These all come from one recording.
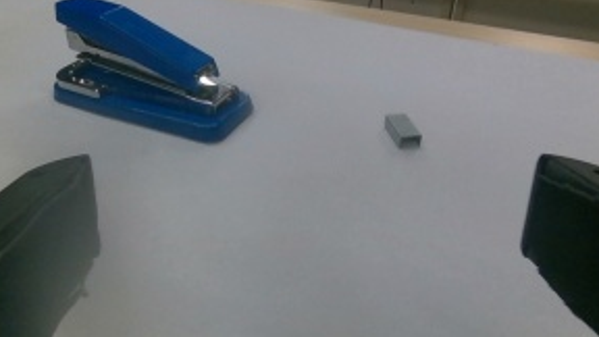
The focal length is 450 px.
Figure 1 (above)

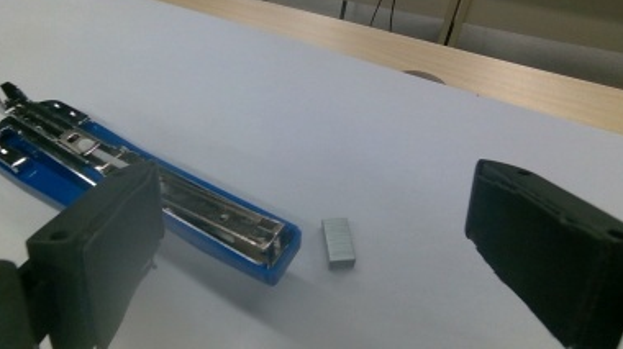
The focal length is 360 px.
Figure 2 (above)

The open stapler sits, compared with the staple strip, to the left in the photo.
